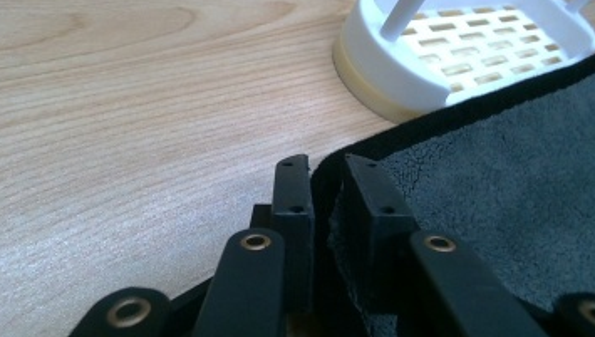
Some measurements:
Seen from the camera, the point at (x=42, y=19) lies at a depth of 12.6 centimeters.
From the lens, the mat @ (x=473, y=173) is about 13.3 centimeters away.
The distance between the lens and the point at (x=47, y=96) is 11.1 centimeters.
Ranking the point at (x=54, y=71) and the point at (x=391, y=37) by depth, the farther comes out as the point at (x=391, y=37).
The depth at the point at (x=543, y=186) is 14.8 centimeters.
Measured from the camera, the point at (x=260, y=155) is 12.4 centimeters away.
